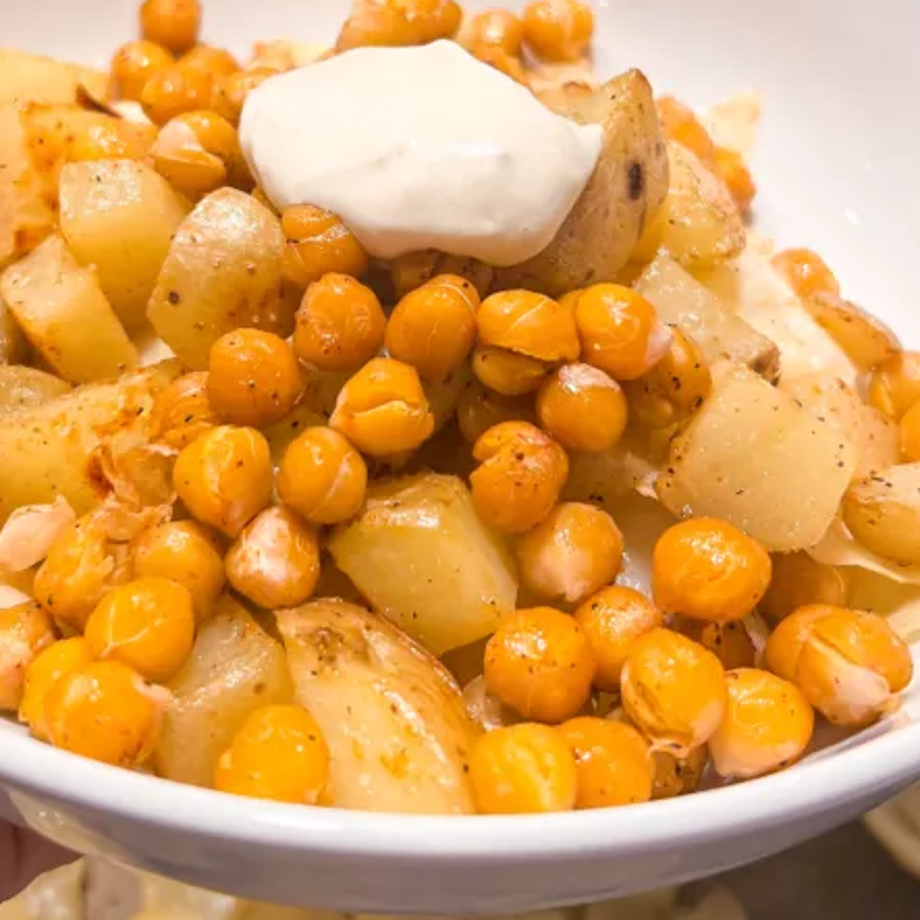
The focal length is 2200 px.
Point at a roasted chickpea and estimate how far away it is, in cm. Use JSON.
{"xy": [842, 663], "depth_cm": 18.5}
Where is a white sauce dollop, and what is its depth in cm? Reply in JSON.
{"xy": [420, 150], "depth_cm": 20.2}
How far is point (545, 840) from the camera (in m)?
0.153
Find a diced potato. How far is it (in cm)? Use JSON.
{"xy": [48, 445], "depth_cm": 20.5}
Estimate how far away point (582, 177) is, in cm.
20.6
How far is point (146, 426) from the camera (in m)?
0.206
